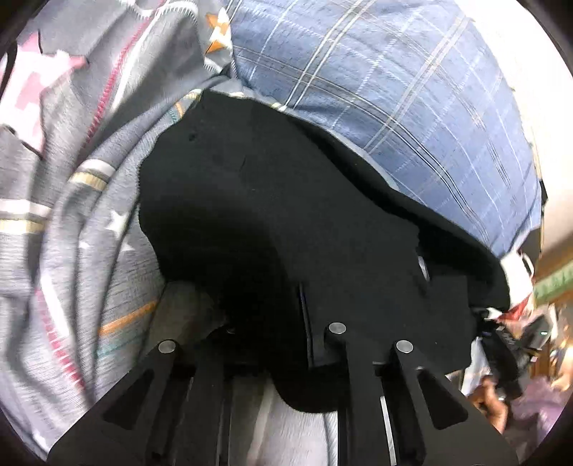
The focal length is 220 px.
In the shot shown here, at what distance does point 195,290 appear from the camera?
0.107 metres

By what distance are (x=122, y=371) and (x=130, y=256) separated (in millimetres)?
57

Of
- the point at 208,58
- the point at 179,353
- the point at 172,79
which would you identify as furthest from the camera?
the point at 208,58

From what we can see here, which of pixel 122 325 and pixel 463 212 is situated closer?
pixel 122 325

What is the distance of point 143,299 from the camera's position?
8.8cm

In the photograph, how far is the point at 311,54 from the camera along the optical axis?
0.820ft

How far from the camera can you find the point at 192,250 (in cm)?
10.6

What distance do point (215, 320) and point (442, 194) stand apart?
1.664ft

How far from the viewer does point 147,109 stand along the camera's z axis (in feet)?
0.423

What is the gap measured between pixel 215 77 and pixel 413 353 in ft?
1.101

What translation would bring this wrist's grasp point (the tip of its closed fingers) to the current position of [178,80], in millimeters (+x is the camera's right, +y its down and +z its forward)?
(-109, -193, 38)

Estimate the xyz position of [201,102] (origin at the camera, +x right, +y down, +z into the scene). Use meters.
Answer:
(-0.078, -0.124, 0.171)

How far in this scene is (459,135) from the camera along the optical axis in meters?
0.311

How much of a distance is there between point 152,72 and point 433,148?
455mm

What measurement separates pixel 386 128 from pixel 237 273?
1.171 ft

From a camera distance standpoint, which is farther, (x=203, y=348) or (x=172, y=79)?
(x=172, y=79)

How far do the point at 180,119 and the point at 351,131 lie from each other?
28.5cm

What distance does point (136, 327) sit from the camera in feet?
0.262

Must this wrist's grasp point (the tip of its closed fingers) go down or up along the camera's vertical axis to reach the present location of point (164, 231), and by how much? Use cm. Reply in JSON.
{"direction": "up", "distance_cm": 3.6}

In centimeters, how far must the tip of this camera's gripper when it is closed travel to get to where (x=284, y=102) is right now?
30.8

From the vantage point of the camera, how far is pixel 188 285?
10.7 centimetres

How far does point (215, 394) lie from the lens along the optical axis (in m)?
0.048

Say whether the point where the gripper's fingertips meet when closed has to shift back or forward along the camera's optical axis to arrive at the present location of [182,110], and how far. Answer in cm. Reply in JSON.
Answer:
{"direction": "forward", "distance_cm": 2.8}

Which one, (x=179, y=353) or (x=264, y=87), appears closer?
(x=179, y=353)

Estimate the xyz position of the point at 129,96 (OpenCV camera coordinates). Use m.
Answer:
(-0.113, -0.100, 0.107)

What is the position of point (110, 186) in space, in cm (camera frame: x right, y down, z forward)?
(-9.7, -2.7, 9.3)

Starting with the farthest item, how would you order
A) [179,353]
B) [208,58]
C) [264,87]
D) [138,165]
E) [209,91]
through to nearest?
[264,87] → [208,58] → [209,91] → [138,165] → [179,353]
